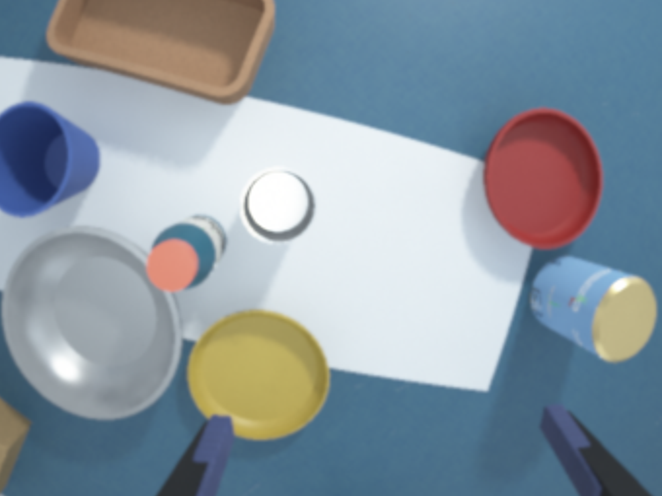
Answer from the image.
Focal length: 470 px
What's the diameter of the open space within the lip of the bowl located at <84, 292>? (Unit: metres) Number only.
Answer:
0.153
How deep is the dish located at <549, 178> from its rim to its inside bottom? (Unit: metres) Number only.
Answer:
0.020
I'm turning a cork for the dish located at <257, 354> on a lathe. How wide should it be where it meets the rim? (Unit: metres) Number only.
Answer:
0.118
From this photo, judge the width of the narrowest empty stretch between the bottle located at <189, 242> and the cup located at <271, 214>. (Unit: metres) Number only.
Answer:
0.025
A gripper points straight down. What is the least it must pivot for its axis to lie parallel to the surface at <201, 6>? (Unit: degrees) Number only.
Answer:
89
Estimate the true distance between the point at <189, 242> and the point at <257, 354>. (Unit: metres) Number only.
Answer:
0.150
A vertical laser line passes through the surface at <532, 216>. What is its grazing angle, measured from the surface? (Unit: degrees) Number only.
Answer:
90
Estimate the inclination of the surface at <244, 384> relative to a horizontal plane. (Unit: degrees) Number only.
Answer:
0
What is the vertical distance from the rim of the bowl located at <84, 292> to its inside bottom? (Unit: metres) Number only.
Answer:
0.044
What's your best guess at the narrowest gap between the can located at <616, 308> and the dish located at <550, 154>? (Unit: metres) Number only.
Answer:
0.018
